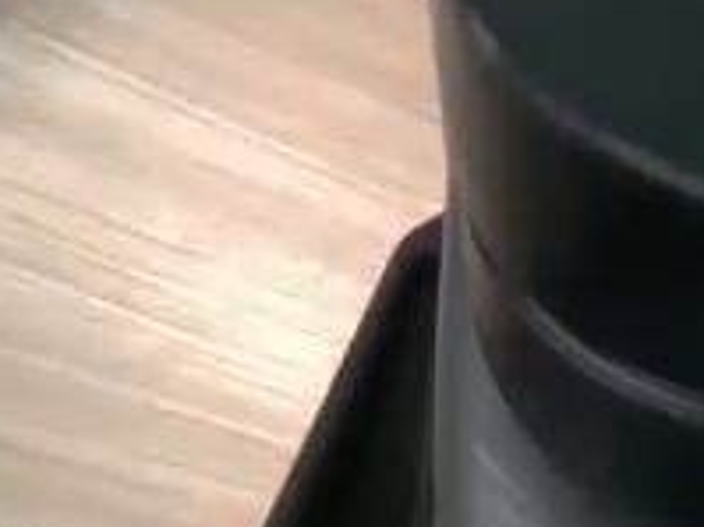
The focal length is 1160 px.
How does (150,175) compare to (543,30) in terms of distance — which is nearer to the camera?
(543,30)

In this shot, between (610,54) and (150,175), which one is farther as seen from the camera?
(150,175)

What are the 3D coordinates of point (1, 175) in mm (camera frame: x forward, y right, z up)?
(337, -94, 24)

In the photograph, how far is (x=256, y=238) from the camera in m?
0.35

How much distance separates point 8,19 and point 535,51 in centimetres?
33.2

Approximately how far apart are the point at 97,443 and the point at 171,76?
11.3cm

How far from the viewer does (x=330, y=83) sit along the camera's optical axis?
375 mm

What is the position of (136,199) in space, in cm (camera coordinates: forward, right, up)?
(34.4, -6.0, 1.8)

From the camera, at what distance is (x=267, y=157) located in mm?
359

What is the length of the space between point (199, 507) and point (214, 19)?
0.15 m

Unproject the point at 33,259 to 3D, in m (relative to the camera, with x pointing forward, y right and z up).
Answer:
(0.331, -0.084, 0.001)

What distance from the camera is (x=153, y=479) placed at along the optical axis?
0.32 m

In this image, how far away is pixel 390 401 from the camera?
95 millimetres

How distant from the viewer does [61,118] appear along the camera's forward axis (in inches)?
13.67

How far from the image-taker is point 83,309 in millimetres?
329

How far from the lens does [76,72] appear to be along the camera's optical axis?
354 mm

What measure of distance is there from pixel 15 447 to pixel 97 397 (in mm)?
23

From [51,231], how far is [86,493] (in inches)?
2.89

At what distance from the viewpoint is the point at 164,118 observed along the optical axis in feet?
1.17

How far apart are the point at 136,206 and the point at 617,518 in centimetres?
28.7
